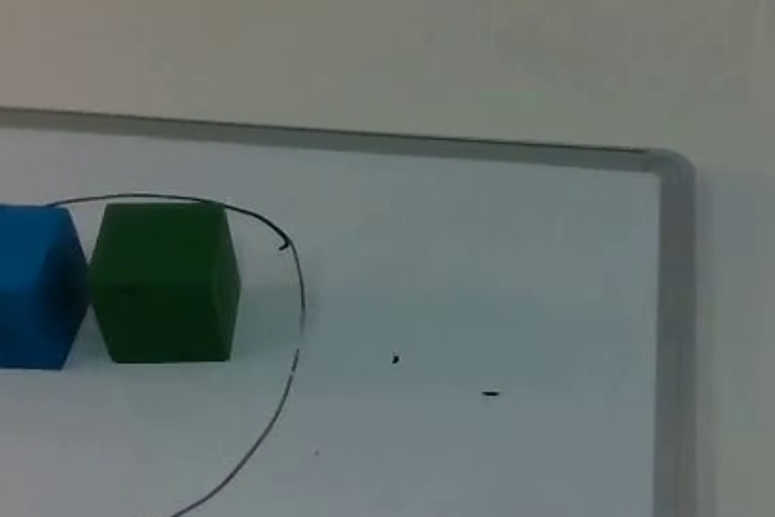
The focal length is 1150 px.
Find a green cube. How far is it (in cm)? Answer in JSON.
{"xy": [162, 267], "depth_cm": 45.9}
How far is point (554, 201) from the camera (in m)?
0.56
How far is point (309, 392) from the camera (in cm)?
48.2
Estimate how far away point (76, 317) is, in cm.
49.9
